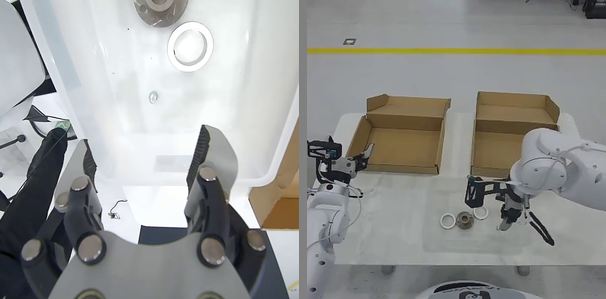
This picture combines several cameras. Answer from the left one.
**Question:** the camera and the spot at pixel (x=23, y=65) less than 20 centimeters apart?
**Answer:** No

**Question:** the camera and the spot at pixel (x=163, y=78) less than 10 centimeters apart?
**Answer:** No

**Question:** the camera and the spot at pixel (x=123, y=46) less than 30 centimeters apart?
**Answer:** Yes

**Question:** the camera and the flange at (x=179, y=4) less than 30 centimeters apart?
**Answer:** Yes

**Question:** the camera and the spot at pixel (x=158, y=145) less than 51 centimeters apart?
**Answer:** Yes

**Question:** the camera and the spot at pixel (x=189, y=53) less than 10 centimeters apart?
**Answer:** No

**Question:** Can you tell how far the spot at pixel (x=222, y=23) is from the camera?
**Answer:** 16.1 centimeters

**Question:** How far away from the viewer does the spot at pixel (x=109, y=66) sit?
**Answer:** 20.6 centimeters

